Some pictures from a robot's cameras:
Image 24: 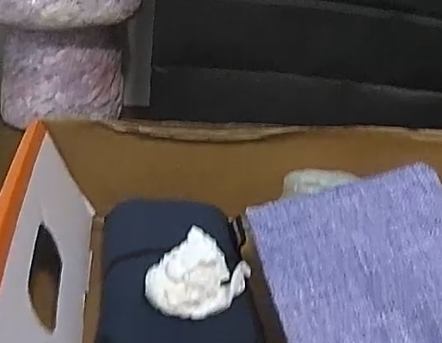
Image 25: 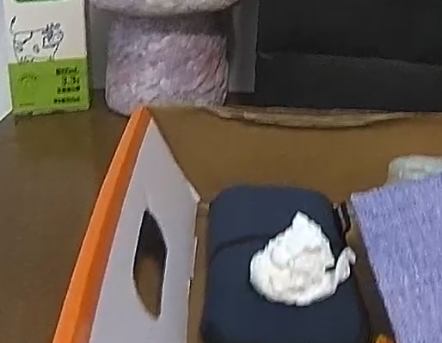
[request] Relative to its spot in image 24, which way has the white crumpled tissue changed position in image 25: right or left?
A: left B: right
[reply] B
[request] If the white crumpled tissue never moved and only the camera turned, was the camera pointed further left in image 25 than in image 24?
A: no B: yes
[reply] B
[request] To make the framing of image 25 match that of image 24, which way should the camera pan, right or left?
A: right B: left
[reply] A
